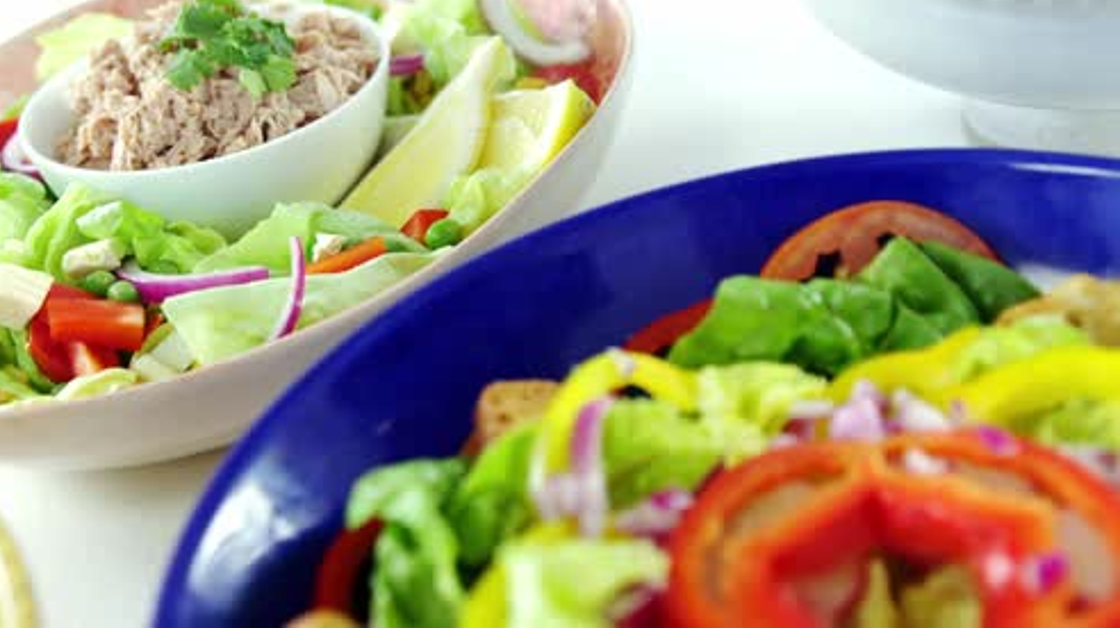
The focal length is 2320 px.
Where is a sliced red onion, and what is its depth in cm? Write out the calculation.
Position in the image: (185, 281)
Endpoints: (119, 276), (269, 274)
Span in pixels = √((269 − 119)² + (276 − 274)²) = 150 px
Actual span ≈ 4.7 cm
Distance = focal length × actual span / span in pixels = 2320 × 4.7 / 150 = 72.7 cm
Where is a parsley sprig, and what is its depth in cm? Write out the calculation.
Position in the image: (228, 46)
Endpoints: (167, 32), (292, 60)
Span in pixels = √((292 − 167)² + (60 − 32)²) = 128 px
Actual span ≈ 4.3 cm
Distance = focal length × actual span / span in pixels = 2320 × 4.3 / 128 = 77.9 cm
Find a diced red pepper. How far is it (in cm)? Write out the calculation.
Position in the image: (96, 321)
Endpoints: (46, 315), (144, 328)
Span in pixels = √((144 − 46)² + (328 − 315)²) = 99 px
Actual span ≈ 3.0 cm
Distance = focal length × actual span / span in pixels = 2320 × 3.0 / 99 = 70.3 cm
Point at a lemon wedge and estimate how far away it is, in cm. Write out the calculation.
Position in the image: (438, 142)
Endpoints: (376, 215), (508, 48)
Span in pixels = √((508 − 376)² + (215 − 48)²) = 213 px
Actual span ≈ 7.3 cm
Distance = focal length × actual span / span in pixels = 2320 × 7.3 / 213 = 79.5 cm
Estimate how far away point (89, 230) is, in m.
0.75
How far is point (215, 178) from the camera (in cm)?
76.7
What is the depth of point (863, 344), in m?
0.59
